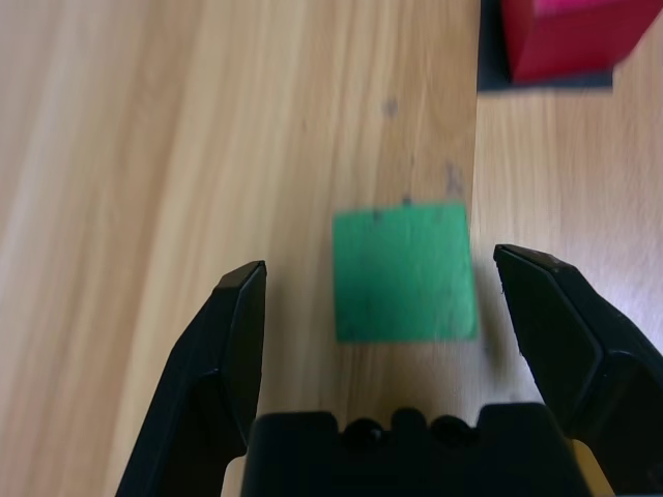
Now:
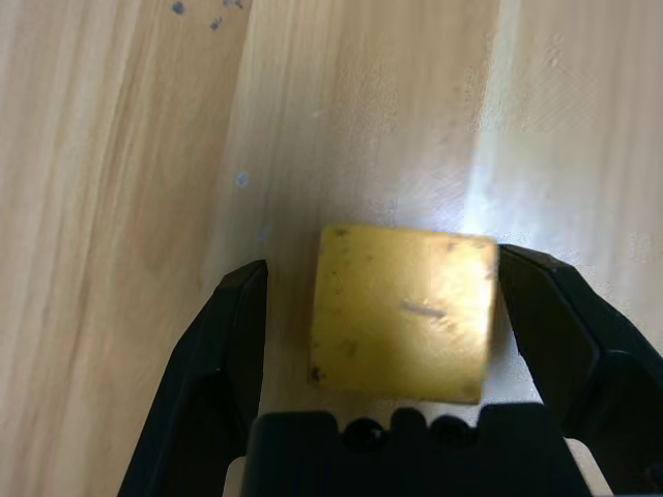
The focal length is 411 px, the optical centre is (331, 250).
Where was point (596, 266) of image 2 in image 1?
out of view
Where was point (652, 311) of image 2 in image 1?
out of view
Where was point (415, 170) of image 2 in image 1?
hidden
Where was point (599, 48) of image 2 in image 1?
out of view
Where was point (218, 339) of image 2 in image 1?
on the gripper
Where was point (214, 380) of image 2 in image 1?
on the gripper
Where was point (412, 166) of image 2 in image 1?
hidden
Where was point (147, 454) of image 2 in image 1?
on the gripper
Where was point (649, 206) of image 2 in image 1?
out of view
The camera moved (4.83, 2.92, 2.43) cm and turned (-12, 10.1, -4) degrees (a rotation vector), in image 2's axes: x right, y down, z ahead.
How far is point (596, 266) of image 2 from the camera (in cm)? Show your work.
In image 1: out of view, so can't triangulate
Depth by eye ≈ 13.3 cm
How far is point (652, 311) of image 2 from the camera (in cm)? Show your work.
In image 1: out of view, so can't triangulate
Depth by eye ≈ 13.1 cm
